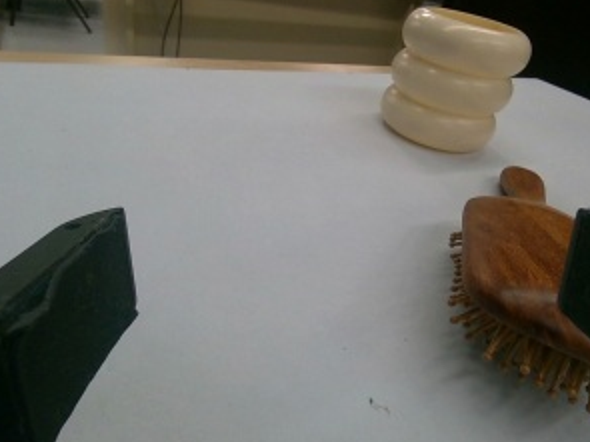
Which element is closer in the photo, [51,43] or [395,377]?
[395,377]

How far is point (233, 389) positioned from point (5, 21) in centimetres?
336.7

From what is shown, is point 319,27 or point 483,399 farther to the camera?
point 319,27

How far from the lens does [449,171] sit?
0.342m

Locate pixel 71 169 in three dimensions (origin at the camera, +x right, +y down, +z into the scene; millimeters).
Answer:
(-128, -30, 249)

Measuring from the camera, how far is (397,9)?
1.781 meters

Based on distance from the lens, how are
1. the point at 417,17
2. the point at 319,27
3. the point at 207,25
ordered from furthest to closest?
the point at 319,27
the point at 207,25
the point at 417,17

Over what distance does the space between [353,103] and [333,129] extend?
3.17 inches

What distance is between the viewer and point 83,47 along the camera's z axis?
2517 mm

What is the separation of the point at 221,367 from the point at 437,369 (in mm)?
87

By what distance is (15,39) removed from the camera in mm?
2456

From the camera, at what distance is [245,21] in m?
1.559

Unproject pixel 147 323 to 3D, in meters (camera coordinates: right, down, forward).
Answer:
(-0.057, 0.040, 0.169)

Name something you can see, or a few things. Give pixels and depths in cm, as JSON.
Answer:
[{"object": "hairbrush", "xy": [515, 263], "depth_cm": 17.3}, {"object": "cup", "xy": [455, 83], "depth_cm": 33.4}]

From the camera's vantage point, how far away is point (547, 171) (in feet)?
1.255

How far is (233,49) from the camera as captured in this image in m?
1.596

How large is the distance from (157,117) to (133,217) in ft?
0.428

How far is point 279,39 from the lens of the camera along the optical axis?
1.650 meters
